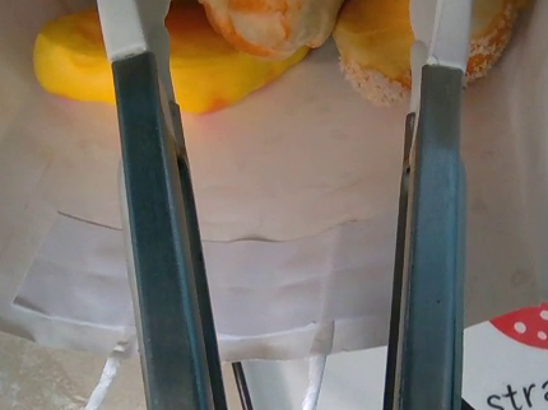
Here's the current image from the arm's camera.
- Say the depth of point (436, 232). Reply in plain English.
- I'd say 8.2 cm.
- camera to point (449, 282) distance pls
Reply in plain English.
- The camera is 8.0 cm from point (449, 282).
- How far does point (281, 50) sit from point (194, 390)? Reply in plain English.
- About 15.5 cm apart.
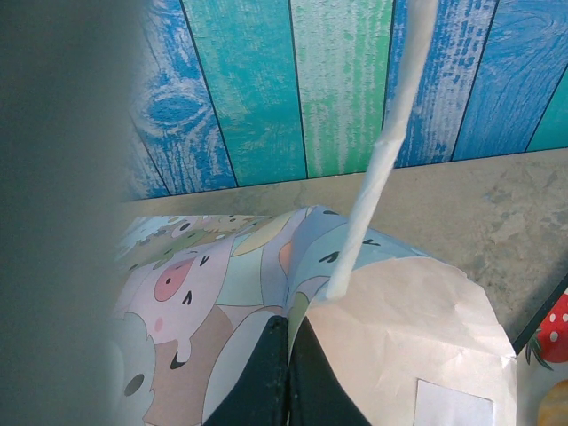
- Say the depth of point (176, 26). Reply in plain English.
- I'd say 31.9 cm.
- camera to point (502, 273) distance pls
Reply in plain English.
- The camera is 33.2 cm from point (502, 273).
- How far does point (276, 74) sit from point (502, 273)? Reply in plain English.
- About 30.0 cm apart.
